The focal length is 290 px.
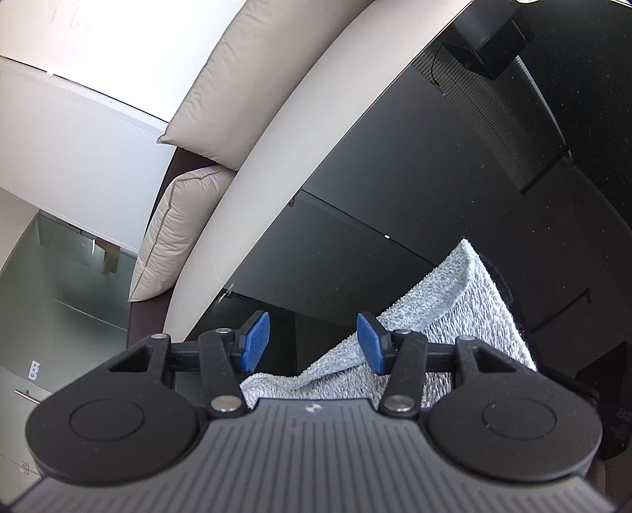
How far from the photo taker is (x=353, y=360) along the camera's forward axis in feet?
0.502

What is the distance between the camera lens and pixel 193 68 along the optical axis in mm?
1097

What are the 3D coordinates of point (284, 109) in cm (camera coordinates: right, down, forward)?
(-9.2, -44.6, 86.1)

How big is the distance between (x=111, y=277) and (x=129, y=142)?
2.531 metres

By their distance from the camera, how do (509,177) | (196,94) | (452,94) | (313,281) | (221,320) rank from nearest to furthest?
(509,177) → (452,94) → (313,281) → (221,320) → (196,94)

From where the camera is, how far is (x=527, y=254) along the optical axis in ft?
0.369

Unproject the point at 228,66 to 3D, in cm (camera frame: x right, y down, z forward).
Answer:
(-29.1, -63.1, 84.1)

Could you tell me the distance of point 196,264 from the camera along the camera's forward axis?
1092mm

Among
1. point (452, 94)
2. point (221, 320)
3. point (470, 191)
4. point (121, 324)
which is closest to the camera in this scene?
point (470, 191)

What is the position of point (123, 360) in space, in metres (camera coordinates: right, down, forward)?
(-0.056, 0.033, 0.069)

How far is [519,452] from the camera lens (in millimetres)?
34

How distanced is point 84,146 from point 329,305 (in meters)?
1.798

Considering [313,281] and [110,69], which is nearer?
[313,281]

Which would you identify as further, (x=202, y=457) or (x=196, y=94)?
(x=196, y=94)

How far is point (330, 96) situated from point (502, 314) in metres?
0.569

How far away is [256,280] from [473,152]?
0.306 m

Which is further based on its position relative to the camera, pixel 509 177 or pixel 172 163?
pixel 172 163

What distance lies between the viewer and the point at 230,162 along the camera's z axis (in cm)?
115.6

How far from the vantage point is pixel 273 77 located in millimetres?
876

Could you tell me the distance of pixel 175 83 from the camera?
1137mm

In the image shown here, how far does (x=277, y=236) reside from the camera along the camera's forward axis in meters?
0.382

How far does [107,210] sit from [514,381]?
210.0cm

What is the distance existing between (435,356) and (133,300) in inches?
73.81
